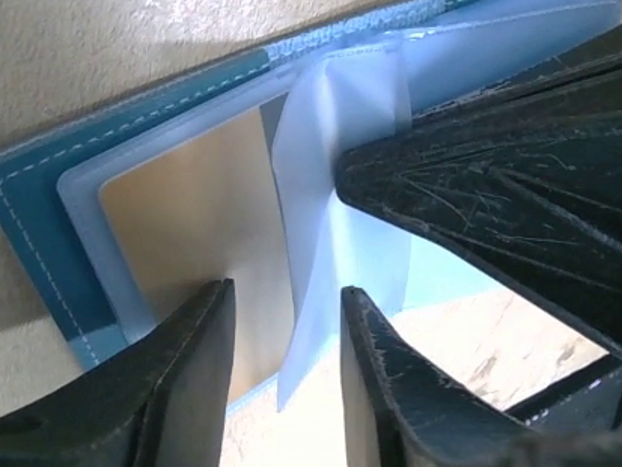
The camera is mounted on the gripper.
Is point (271, 273) nearer the camera than point (359, 6), or is it the reverse? point (359, 6)
whats closer to the camera point (606, 381) or the gold-tan card the gold-tan card
